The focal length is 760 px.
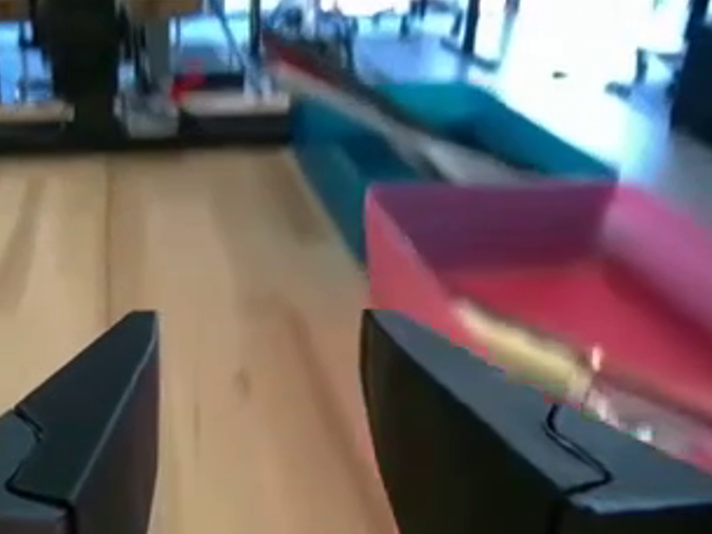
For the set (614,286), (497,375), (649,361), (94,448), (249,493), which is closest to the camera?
(94,448)

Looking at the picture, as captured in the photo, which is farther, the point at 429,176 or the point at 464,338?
the point at 429,176

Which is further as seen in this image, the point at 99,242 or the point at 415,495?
the point at 99,242

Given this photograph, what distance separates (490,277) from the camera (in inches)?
21.19

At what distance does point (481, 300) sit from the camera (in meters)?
0.51

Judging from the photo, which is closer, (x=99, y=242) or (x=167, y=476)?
(x=167, y=476)

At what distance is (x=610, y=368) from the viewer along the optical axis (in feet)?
1.49

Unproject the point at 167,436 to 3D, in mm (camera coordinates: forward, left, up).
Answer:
(370, 93, -84)

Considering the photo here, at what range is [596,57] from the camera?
15.169 ft

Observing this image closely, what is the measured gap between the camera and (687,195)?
306.8 cm

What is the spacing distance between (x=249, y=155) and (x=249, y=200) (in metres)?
0.11

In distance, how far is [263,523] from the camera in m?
0.33

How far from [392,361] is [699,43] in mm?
3886

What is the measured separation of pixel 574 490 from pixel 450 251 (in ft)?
1.50

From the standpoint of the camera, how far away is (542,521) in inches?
2.72

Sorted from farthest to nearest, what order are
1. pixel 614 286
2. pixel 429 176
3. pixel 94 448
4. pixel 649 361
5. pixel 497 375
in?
1. pixel 429 176
2. pixel 614 286
3. pixel 649 361
4. pixel 497 375
5. pixel 94 448

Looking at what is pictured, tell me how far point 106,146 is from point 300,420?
1.396 feet

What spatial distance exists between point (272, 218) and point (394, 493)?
51.8cm

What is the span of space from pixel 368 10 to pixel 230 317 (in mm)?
4365

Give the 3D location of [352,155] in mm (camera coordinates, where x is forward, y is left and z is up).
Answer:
(737, 6, 107)

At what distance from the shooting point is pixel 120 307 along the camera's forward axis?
18.43 inches

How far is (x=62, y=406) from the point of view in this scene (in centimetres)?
7.2

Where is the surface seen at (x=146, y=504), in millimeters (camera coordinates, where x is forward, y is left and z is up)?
(92, 26, -29)
